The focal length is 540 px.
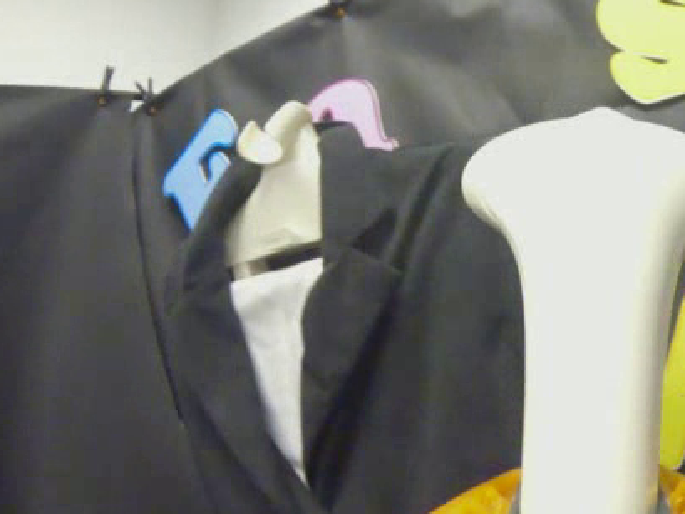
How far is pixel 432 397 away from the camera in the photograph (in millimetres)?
331

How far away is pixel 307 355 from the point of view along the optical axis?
373 mm

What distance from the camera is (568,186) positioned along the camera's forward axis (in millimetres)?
133

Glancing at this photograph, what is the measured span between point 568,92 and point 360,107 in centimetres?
38.0

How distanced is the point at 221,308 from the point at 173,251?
2.575 ft

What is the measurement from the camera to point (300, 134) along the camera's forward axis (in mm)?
470

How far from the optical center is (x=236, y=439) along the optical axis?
421 mm

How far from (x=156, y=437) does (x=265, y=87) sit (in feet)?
2.747

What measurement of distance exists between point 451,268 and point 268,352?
7.20 inches

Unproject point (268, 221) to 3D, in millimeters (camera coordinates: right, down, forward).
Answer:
(-67, -34, 470)

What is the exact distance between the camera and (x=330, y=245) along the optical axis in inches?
14.85

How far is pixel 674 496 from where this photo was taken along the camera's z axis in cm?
9.7

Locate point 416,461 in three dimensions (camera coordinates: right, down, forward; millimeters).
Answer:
(38, 154, 337)

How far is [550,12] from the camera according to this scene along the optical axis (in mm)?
732

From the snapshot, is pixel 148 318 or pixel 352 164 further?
pixel 148 318

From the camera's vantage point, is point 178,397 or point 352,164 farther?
point 178,397

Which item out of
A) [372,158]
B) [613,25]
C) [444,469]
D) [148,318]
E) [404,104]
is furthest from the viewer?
[148,318]

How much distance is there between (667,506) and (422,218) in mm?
288

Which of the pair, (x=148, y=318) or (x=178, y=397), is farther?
(x=148, y=318)

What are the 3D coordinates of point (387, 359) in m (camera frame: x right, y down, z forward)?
(0.027, 0.076, 0.351)

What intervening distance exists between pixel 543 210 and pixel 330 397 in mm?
268

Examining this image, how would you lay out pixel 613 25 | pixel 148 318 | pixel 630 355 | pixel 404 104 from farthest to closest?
pixel 148 318, pixel 404 104, pixel 613 25, pixel 630 355

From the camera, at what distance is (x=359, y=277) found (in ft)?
1.185
